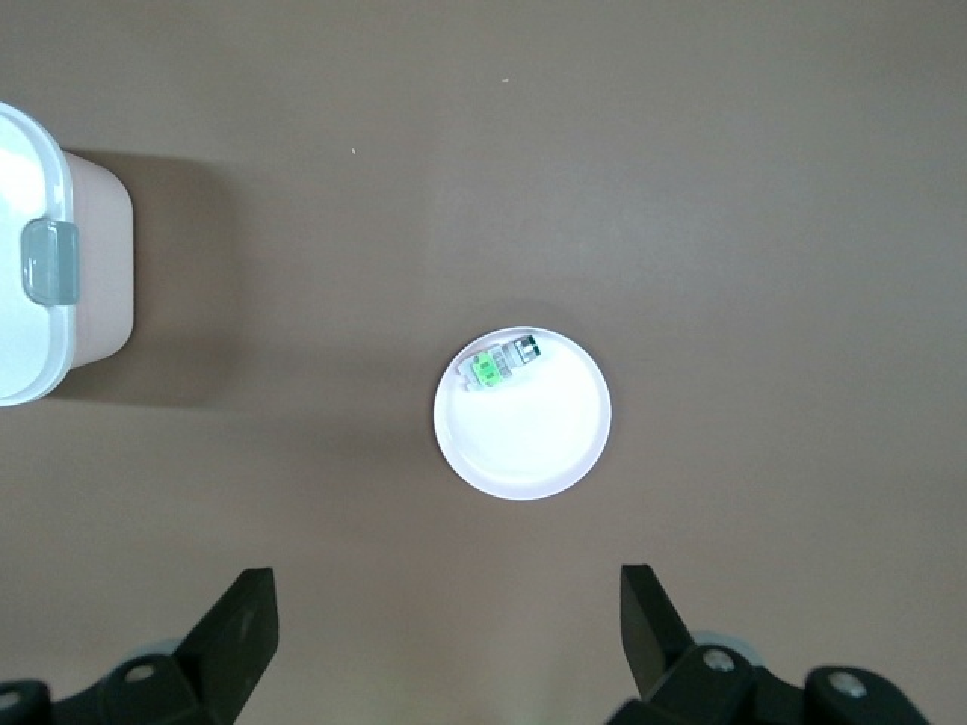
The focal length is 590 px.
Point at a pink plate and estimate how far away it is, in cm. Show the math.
Position in the image: (525, 444)
Edges: (434, 413), (611, 413)
Size in the image = 611 − 434 = 177 px
Actual size ≈ 18.6 cm
Distance = focal length × actual size / size in the image = 590 × 18.6 / 177 = 62.0 cm
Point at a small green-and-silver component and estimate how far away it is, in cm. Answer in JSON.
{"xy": [499, 367], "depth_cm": 59.0}
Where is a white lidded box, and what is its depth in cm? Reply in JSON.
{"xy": [33, 289], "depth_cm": 45.1}
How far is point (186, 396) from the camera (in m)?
0.622
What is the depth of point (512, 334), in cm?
60.6
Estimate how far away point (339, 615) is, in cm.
65.8
